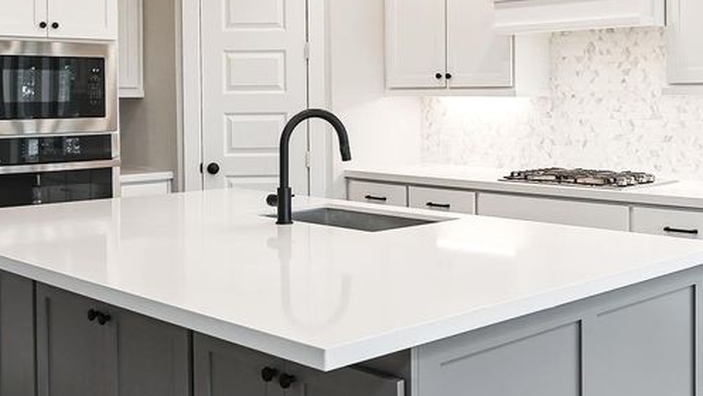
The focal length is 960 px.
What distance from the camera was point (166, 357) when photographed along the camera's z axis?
7.62 ft

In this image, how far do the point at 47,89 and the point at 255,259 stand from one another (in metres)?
2.90

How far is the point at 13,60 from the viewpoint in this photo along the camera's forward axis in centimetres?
479

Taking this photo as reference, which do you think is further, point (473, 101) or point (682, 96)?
point (473, 101)

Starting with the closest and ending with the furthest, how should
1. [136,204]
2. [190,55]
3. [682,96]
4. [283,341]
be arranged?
[283,341], [136,204], [682,96], [190,55]

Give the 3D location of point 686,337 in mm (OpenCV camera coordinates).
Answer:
(860, 358, 2414)

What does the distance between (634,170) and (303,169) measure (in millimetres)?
1786

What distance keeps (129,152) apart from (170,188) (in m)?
0.52

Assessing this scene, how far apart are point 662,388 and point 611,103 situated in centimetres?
257

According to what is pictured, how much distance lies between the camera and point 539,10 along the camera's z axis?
4474 mm

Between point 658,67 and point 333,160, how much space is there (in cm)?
185

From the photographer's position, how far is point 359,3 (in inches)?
213

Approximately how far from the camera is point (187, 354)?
7.38 feet

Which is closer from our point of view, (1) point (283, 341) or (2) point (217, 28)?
(1) point (283, 341)

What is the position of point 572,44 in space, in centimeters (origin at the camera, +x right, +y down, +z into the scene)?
(114, -79, 485)

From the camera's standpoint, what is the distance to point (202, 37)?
523cm

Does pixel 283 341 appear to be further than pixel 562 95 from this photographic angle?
No

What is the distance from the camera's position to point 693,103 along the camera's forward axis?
4316 millimetres

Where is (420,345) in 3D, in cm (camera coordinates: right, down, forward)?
(13, 27, 175)

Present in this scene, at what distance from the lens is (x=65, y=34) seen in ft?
16.2

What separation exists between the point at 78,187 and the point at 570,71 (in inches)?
102

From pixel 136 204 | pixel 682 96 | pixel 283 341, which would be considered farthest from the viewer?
pixel 682 96

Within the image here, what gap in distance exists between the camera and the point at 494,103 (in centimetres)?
529
